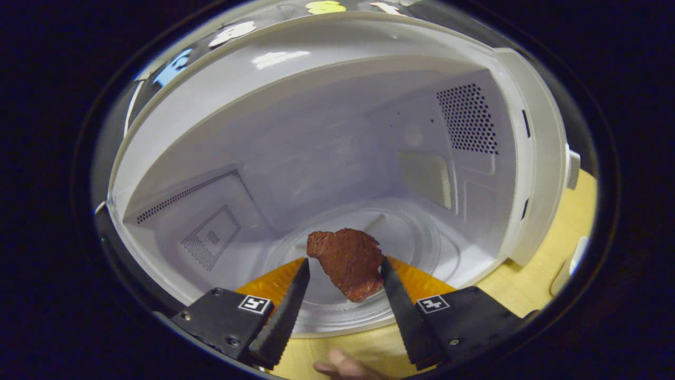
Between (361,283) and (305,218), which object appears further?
(305,218)

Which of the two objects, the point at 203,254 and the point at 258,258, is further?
the point at 258,258

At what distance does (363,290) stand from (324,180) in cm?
23.7

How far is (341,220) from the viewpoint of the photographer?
28.9cm

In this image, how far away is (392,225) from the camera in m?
0.23

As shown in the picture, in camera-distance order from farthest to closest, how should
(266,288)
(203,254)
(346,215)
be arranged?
(346,215) > (203,254) > (266,288)

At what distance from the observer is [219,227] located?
0.20 m

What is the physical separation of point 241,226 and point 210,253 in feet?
0.34

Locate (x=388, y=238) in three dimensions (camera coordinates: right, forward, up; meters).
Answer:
(0.066, 0.213, -0.068)

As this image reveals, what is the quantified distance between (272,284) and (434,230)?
0.19m

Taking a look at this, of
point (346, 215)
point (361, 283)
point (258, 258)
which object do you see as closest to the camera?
point (361, 283)

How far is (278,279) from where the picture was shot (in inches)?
3.82

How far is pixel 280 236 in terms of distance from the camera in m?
0.30

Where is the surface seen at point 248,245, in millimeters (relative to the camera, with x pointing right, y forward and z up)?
(-154, 244, -99)

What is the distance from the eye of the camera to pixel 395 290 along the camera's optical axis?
0.288ft

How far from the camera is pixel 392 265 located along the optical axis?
112 mm

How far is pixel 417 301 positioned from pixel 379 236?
0.536 feet

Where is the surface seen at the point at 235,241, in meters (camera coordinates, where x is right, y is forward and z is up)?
(-0.168, 0.224, -0.087)

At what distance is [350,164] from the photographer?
0.31 m

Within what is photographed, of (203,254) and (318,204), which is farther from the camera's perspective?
(318,204)

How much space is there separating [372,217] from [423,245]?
0.11 meters

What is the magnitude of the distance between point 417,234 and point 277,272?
0.558 feet

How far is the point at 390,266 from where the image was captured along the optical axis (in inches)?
4.42
